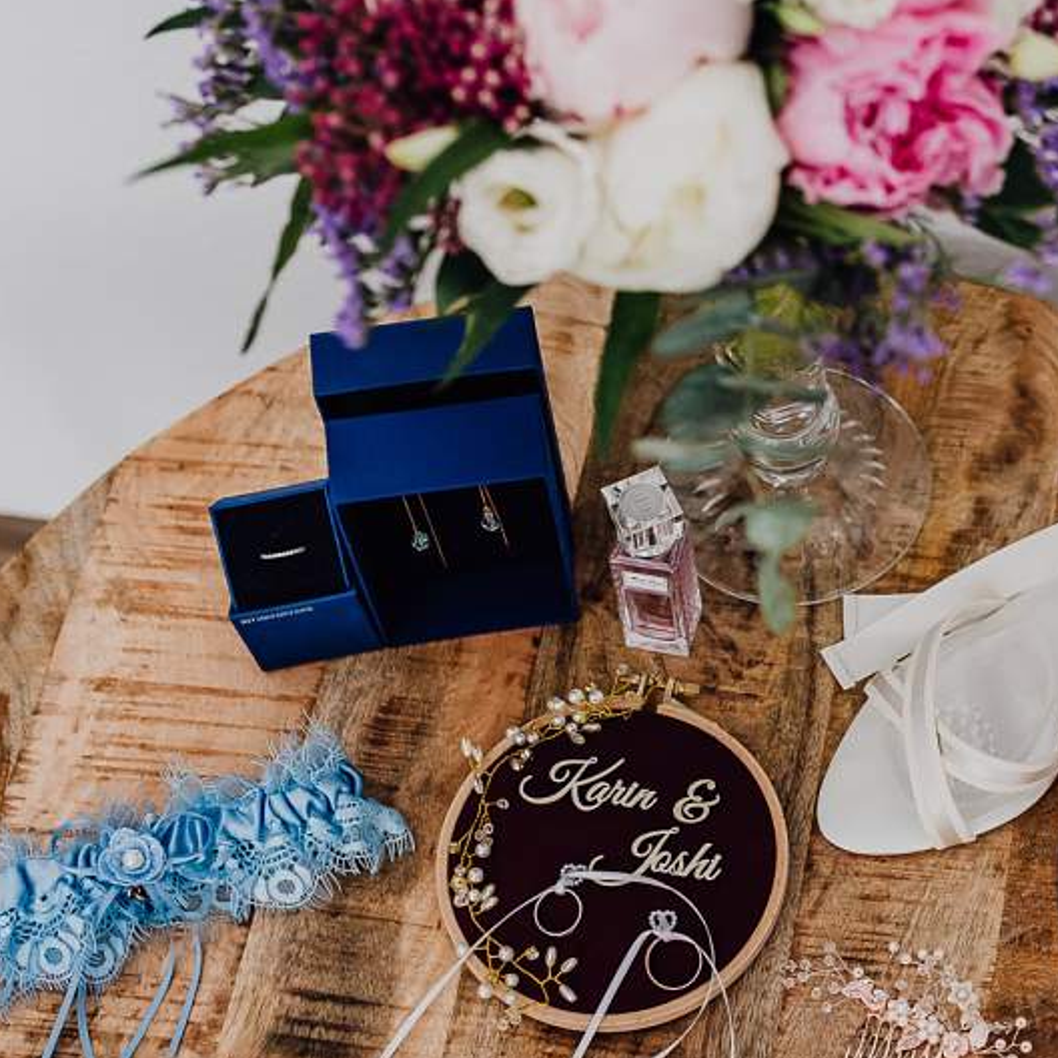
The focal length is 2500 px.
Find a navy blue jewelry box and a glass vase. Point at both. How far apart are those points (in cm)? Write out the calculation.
Navy blue jewelry box: at (407, 499), depth ≈ 97.4 cm
Glass vase: at (820, 471), depth ≈ 104.4 cm
Difference across the image ≈ 16.0 cm
Depth difference = 104.4 − 97.4 = 7.0 cm
Total distance = √(difference across the image² + depth difference²) = √(16.0² + 7.0²) = 17.5 cm
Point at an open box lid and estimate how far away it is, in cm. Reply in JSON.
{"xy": [433, 409], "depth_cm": 94.4}
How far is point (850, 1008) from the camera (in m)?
0.941
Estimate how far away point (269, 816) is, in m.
0.960
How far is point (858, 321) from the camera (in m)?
0.843
